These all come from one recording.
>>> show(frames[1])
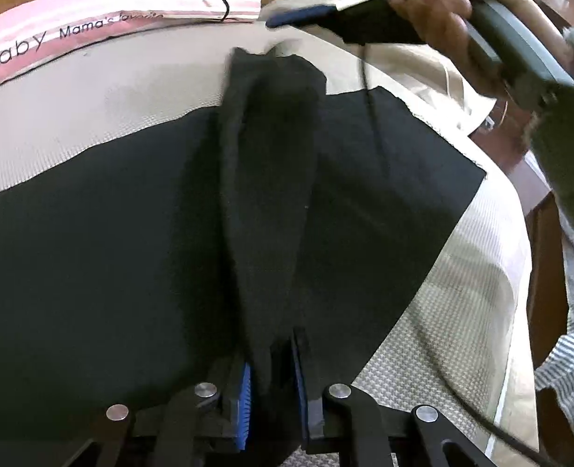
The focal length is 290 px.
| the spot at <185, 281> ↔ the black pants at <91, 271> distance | 46 millimeters |
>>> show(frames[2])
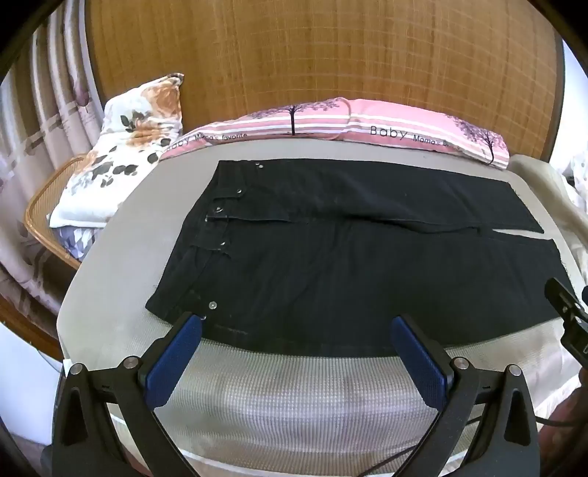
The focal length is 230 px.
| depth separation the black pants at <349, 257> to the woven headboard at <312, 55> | 199 millimeters |
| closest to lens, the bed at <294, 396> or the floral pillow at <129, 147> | the bed |
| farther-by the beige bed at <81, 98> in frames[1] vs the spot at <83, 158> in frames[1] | 50 millimeters |
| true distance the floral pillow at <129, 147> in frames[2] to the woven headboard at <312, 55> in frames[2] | 657 millimeters |
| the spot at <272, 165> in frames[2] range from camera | 435 millimeters |
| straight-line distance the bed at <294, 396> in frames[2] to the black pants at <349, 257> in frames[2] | 177 millimeters |
